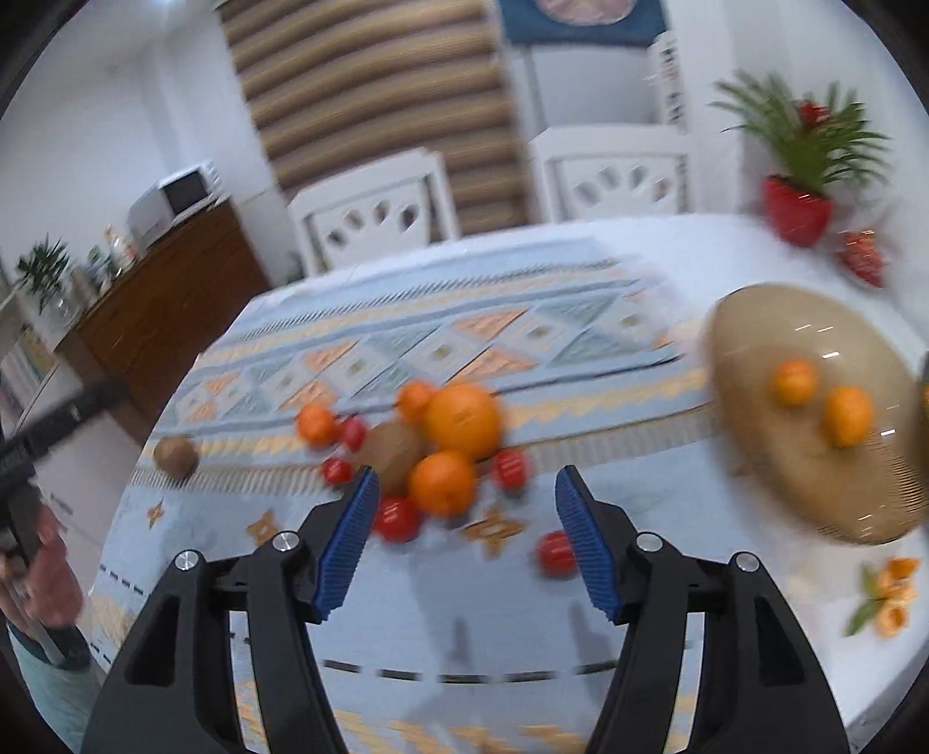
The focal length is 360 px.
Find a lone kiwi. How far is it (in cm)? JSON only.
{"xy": [176, 456], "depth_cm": 30.3}
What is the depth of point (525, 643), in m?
0.167
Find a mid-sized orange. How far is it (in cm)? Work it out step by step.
Location: (443, 482)
Edges: (420, 461), (470, 508)
Size in pixels = sqrt((470 - 420)^2 + (508 - 461)^2) = 69 px
True size ≈ 4.6 cm
Distance from the camera = focal length * true size / size in pixels = 360 * 4.6 / 69 = 24.0 cm
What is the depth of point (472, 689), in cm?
15.1
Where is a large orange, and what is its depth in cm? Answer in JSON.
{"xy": [463, 421], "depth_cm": 24.1}
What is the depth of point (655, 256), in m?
0.446
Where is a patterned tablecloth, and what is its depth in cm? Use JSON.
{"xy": [442, 348], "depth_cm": 37.1}
